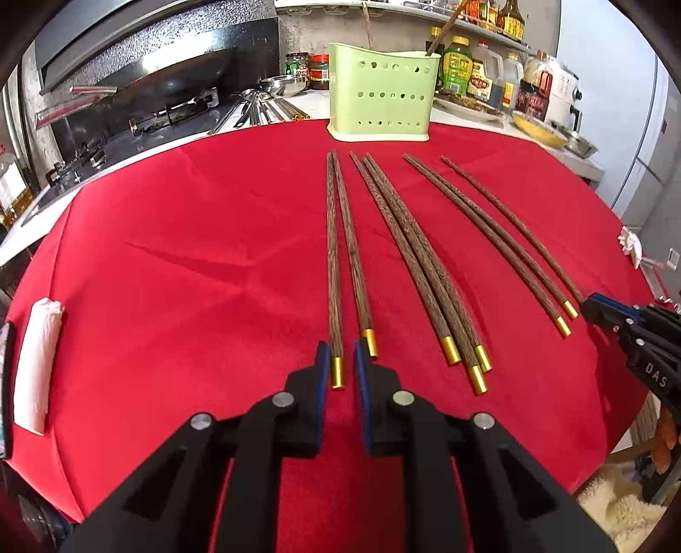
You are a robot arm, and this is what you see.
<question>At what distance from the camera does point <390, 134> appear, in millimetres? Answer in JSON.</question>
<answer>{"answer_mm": 307}</answer>
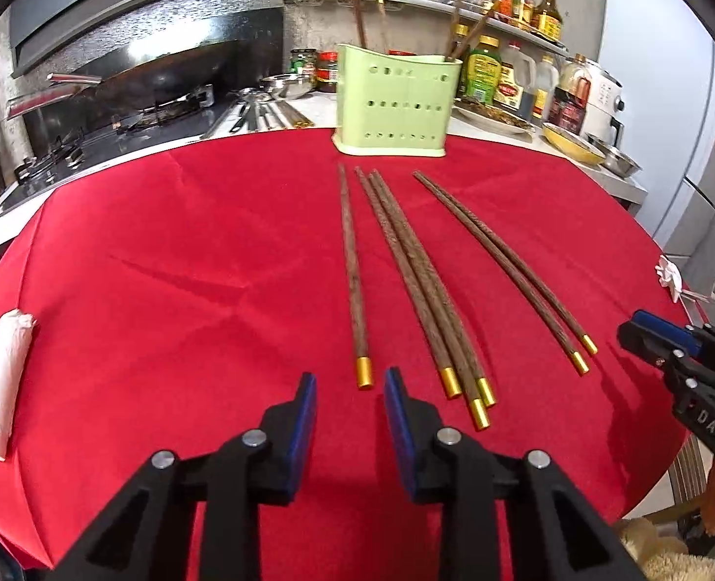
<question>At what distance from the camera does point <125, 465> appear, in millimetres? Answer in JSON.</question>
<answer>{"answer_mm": 98}</answer>
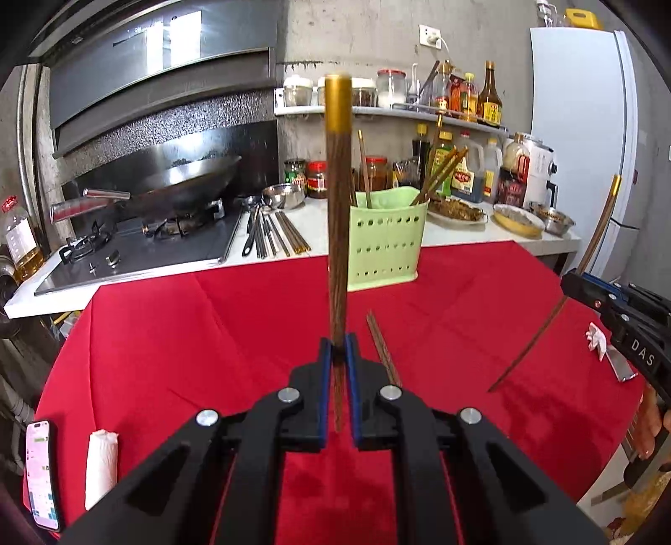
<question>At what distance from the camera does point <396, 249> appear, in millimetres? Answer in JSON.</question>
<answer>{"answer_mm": 372}</answer>
